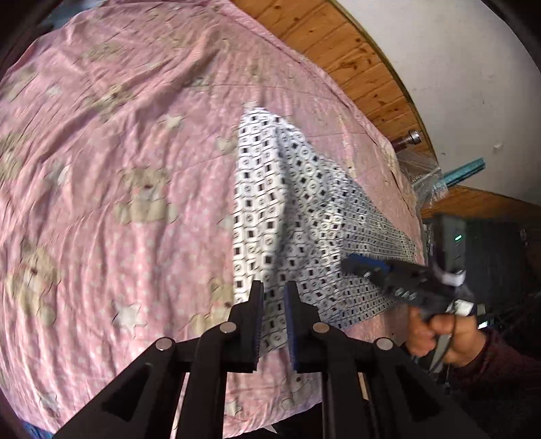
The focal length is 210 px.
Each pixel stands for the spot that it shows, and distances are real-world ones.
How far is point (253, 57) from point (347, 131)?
12.03 inches

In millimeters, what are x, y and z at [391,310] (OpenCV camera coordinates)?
(274, 200, 383)

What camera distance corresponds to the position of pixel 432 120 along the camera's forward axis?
25.04 inches

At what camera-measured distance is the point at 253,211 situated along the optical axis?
0.598 feet

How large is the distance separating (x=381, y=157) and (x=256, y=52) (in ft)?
1.858

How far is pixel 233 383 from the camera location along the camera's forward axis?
14.1 cm

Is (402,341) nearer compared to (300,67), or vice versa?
(402,341)

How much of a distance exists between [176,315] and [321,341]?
4.65 inches

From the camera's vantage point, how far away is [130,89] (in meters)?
0.155

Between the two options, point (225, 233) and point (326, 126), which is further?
point (326, 126)

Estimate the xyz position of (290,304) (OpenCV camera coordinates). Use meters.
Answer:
(0.010, 0.041, 0.094)

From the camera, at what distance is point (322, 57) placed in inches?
19.24

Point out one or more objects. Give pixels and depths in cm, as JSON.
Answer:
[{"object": "pink bear-and-star patterned bed sheet", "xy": [110, 151], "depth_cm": 13.3}]

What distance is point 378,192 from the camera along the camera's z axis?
1.671ft

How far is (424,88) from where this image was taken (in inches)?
19.98

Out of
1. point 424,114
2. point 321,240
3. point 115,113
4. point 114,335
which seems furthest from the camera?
point 424,114

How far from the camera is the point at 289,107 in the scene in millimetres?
339

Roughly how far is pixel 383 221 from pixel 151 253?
489mm
